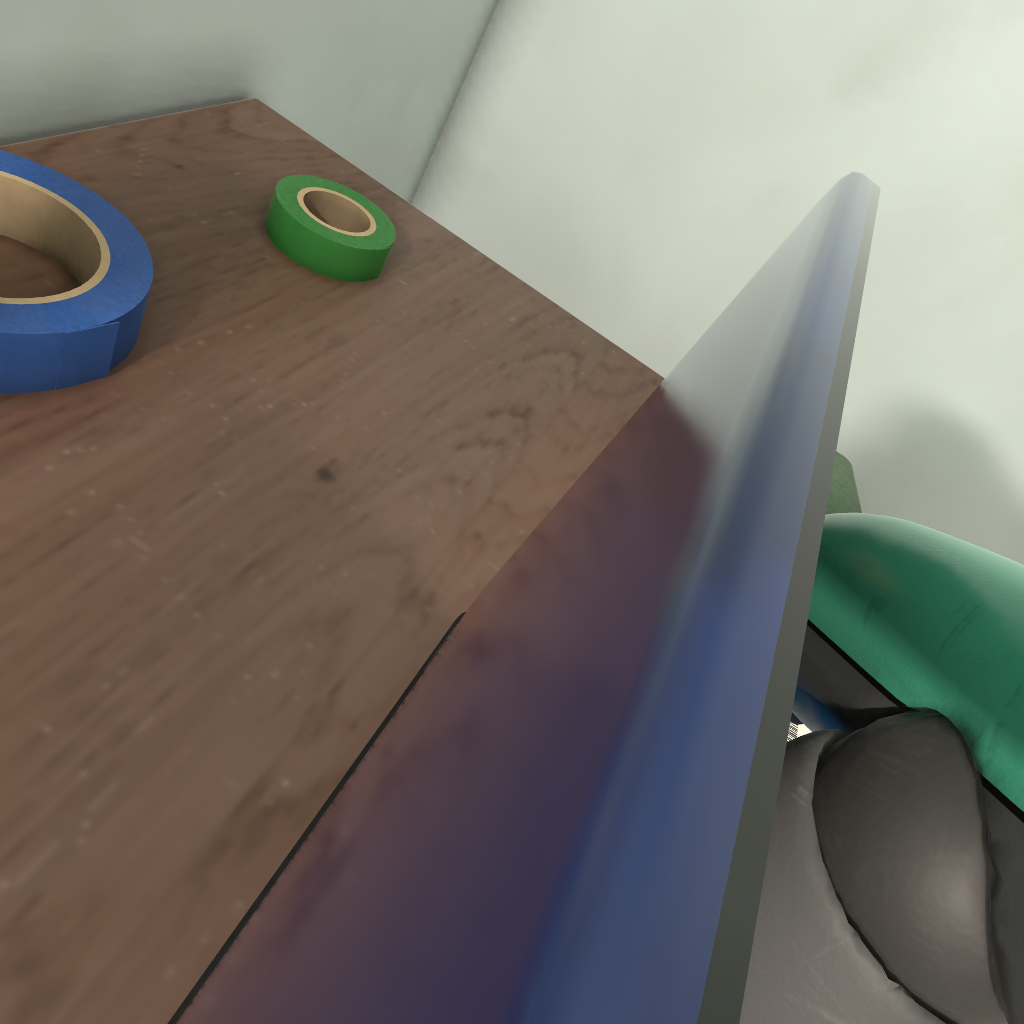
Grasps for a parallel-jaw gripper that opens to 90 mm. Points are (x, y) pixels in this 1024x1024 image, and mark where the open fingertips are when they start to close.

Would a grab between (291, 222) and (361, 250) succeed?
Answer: No

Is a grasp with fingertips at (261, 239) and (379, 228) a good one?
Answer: Yes

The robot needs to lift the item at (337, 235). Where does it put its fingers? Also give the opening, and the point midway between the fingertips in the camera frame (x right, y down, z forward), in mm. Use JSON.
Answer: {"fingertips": [[246, 200], [403, 270]], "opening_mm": 83, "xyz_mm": [-94, -139, 454]}

